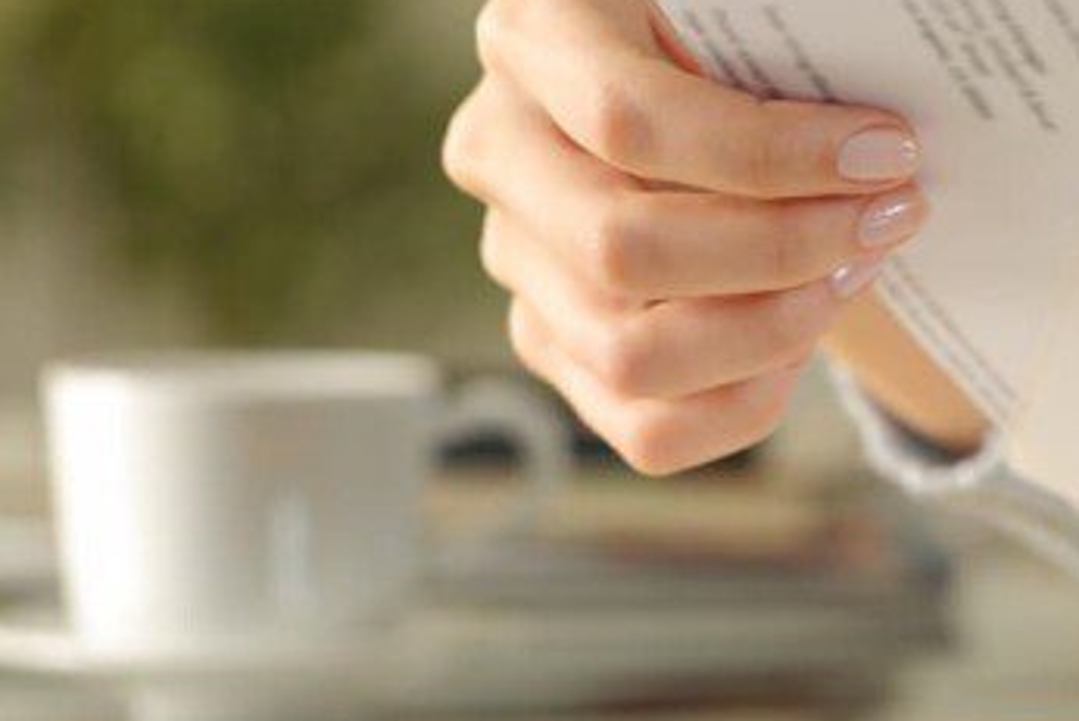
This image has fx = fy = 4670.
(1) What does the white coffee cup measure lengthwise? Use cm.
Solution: approximately 11.0 centimetres
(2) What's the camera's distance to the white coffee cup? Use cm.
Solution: approximately 100.0 centimetres
